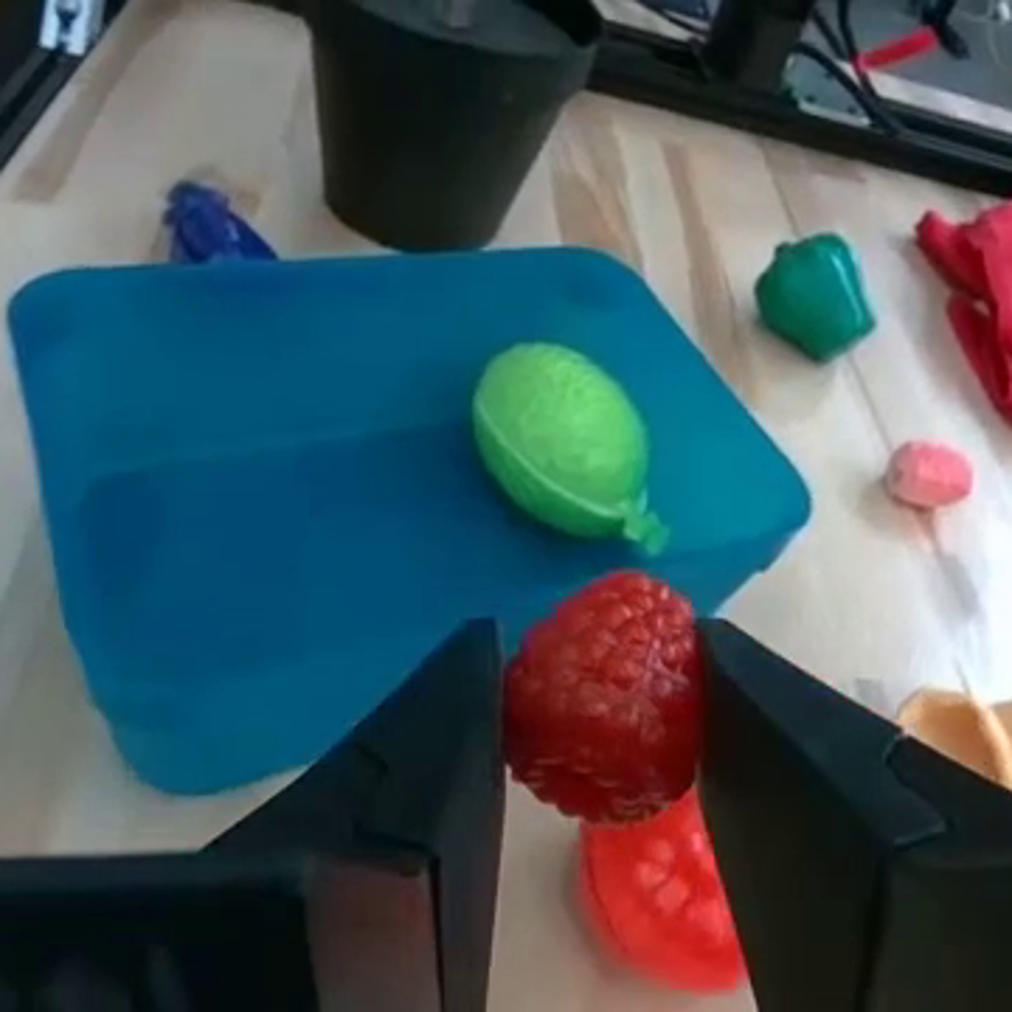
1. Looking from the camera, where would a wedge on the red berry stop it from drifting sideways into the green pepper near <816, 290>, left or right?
Right.
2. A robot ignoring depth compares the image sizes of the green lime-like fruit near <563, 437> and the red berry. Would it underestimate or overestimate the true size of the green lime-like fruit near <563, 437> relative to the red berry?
Underestimate.
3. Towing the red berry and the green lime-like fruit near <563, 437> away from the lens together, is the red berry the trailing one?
Yes.
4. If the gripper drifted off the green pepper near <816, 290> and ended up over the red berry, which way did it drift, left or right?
Left.
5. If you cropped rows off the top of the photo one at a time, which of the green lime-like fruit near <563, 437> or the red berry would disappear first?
The green lime-like fruit.
